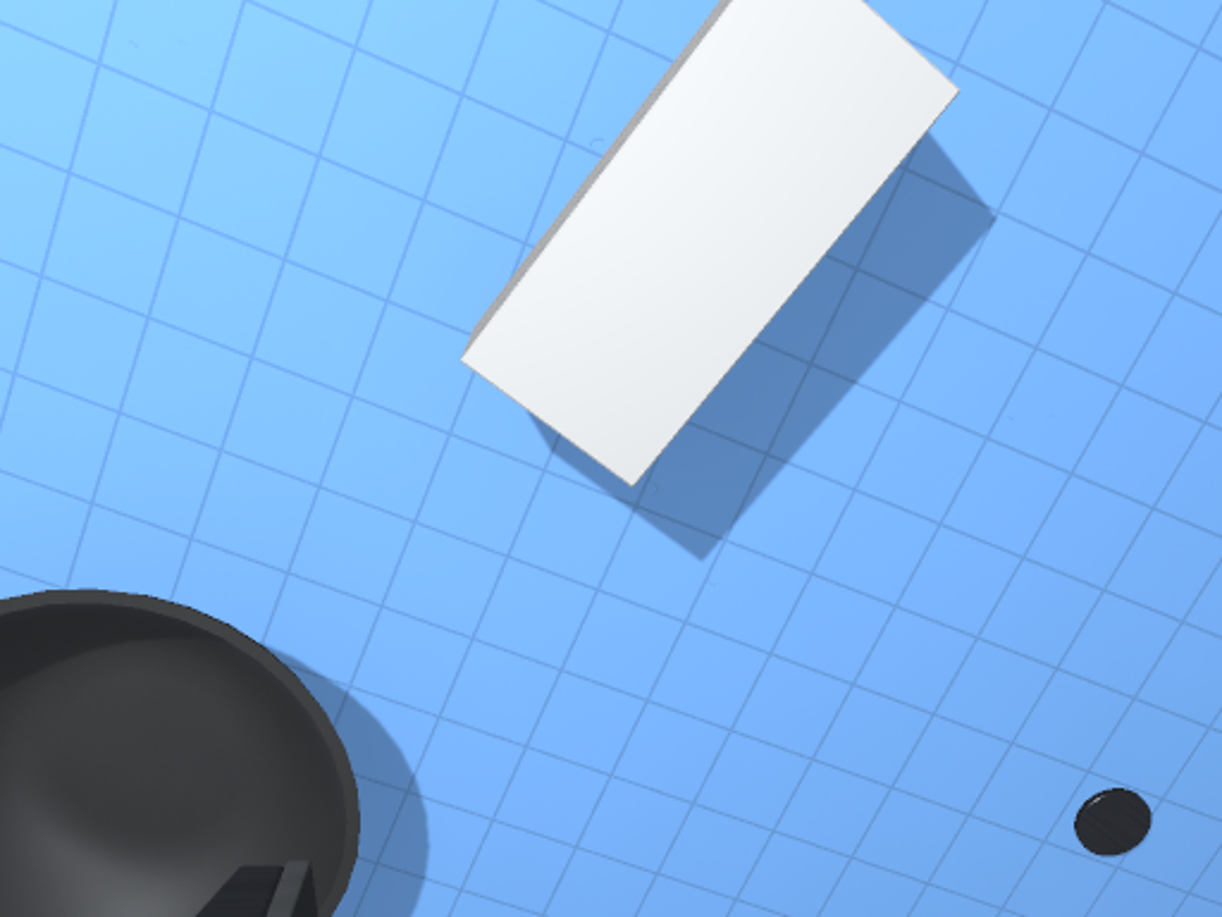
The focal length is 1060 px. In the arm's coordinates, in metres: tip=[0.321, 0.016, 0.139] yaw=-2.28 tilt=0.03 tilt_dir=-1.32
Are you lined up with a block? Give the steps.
Block: pixel (705, 220)
Where the gripper would land: (691, 443)
Offset right in the image ≈ -0.002 m
Offset up in the image ≈ 0.051 m
Image right, in the arm's axes = (cos(yaw), sin(yaw)) = (cos(-2.28), sin(-2.28)) = (-0.651, -0.759)
Image up, in the arm's axes = (-sin(yaw), cos(yaw)) = (0.759, -0.651)
Move = offset right × image right + offset up × image up = -0.002 × (-0.651, -0.759) + 0.051 × (0.759, -0.651) = (0.040, -0.032) m
Goal = tip + move = (0.321, 0.016) + (0.040, -0.032) = (0.361, -0.016) m
Length of the move = √(0.040² + (-0.032)²) = 0.051 m
Lined up (within 0.02 m)? 0.051 ≥ 0.02, so no
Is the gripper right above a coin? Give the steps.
Coin: pixel (1113, 822)
Where the gripper would land: (691, 443)
Offset right in the image ≈ 0.107 m
Offset up in the image ≈ -0.102 m
Image right, in the arm's axes = (cos(yaw), sin(yaw)) = (cos(-2.28), sin(-2.28)) = (-0.651, -0.759)
Image up, in the arm's axes = (-sin(yaw), cos(yaw)) = (0.759, -0.651)
Move = offset right × image right + offset up × image up = 0.107 × (-0.651, -0.759) + (-0.102) × (0.759, -0.651) = (-0.147, -0.015) m
Goal = tip + move = (0.321, 0.016) + (-0.147, -0.015) = (0.174, 0.001) m
Length of the move = √((-0.147)² + (-0.015)²) = 0.148 m
Lined up (within 0.02 m)? 0.148 ≥ 0.02, so no
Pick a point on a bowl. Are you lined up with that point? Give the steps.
Bowl: pixel (156, 760)
Where the gripper would land: (691, 443)
Offset right in the image ≈ -0.125 m
Offset up in the image ≈ -0.071 m
Image right, in the arm's axes = (cos(yaw), sin(yaw)) = (cos(-2.28), sin(-2.28)) = (-0.651, -0.759)
Image up, in the arm's axes = (-sin(yaw), cos(yaw)) = (0.759, -0.651)
Move = offset right × image right + offset up × image up = -0.125 × (-0.651, -0.759) + (-0.071) × (0.759, -0.651) = (0.027, 0.141) m
Goal = tip + move = (0.321, 0.016) + (0.027, 0.141) = (0.348, 0.157) m
Length of the move = √(0.027² + 0.141²) = 0.144 m
Lined up (within 0.02 m)? 0.144 ≥ 0.02, so no
